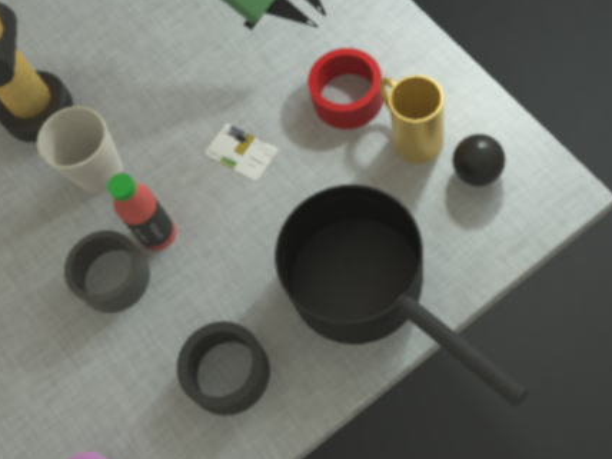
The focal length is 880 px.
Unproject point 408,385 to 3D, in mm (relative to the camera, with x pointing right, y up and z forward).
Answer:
(201, -306, 1725)

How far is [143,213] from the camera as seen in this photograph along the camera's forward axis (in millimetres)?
1044

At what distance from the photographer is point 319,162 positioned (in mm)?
1153

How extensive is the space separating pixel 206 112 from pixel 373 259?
0.32 m

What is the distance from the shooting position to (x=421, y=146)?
108.8cm

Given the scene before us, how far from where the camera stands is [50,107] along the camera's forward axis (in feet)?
3.95

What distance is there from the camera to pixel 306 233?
1090mm

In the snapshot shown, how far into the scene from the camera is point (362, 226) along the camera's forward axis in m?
1.10

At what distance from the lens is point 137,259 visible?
3.554 ft

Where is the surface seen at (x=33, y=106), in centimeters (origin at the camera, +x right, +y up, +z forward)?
(-36.3, 16.5, 118.8)

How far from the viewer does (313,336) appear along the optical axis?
3.487 ft

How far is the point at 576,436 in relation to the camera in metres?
1.64

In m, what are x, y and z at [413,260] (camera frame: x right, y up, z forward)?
(0.133, -0.039, 1.077)
